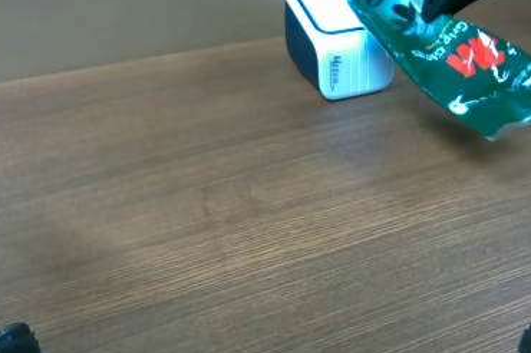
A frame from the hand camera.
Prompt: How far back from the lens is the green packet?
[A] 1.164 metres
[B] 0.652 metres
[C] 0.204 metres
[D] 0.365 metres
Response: [D]

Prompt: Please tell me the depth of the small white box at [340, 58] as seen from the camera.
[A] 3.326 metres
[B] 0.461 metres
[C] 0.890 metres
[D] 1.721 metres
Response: [B]

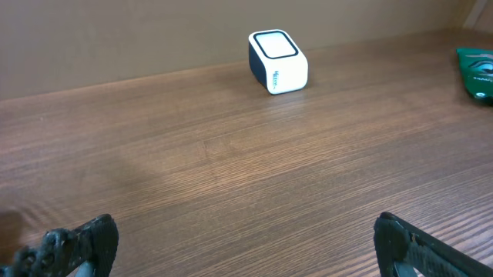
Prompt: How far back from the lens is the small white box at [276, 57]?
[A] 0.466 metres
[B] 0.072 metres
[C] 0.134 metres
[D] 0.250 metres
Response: [A]

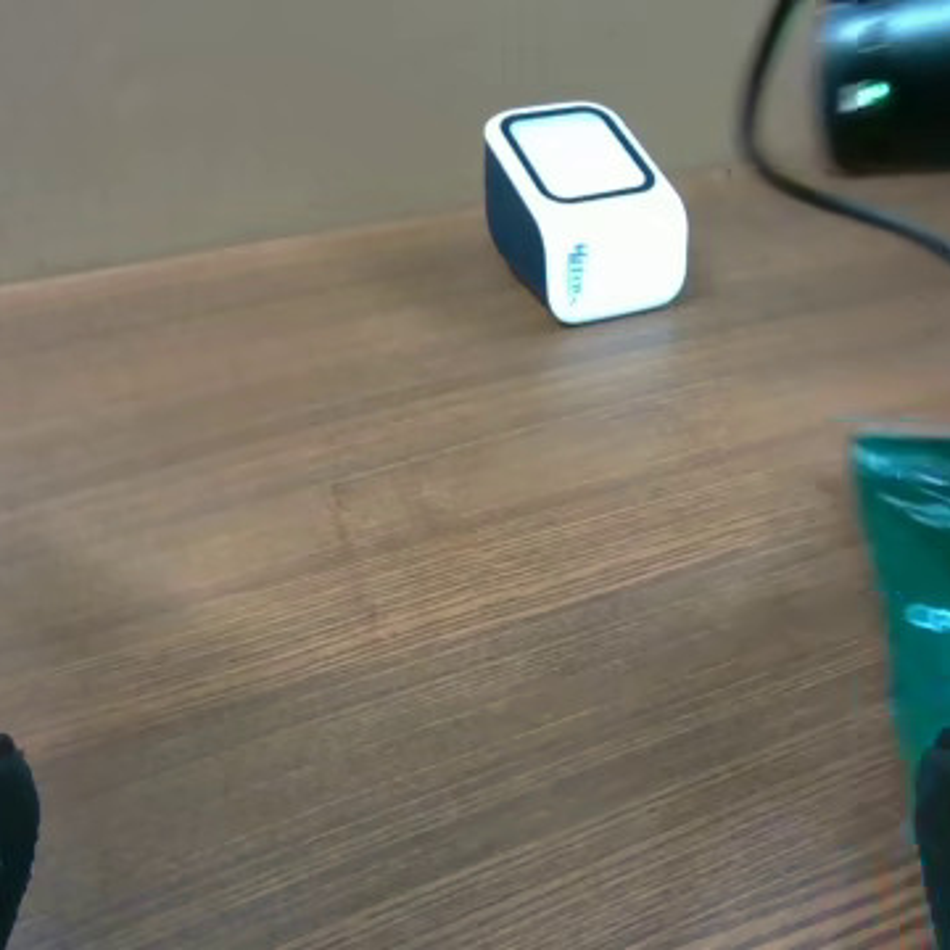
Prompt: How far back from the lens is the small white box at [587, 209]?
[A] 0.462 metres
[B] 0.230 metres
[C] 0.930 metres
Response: [A]

